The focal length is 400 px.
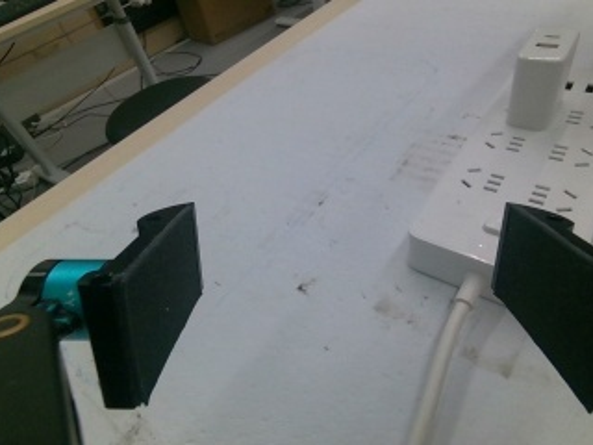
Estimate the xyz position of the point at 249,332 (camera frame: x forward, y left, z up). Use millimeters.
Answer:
(235, 27, -64)

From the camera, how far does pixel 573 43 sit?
241 mm

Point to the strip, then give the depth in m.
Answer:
(523,177), 0.236 m

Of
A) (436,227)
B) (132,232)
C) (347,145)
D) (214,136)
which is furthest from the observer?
(214,136)

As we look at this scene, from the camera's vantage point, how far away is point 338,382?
20.4 cm

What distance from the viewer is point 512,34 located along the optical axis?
16.69 inches

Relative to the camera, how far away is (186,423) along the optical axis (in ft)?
0.675

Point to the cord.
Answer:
[441, 371]

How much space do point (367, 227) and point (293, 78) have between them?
0.249 m

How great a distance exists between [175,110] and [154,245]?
17.06 inches

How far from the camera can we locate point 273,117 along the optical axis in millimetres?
402

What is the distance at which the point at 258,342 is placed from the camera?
0.230 metres

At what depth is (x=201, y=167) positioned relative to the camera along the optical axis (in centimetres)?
36.5

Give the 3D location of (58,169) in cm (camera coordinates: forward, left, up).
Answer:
(156.9, 91.2, 20.3)

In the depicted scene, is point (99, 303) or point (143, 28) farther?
point (143, 28)

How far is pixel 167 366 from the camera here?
0.758 feet

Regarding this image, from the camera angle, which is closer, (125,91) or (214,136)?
(214,136)

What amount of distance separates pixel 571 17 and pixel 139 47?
167.4 cm

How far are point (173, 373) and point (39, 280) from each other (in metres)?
0.167
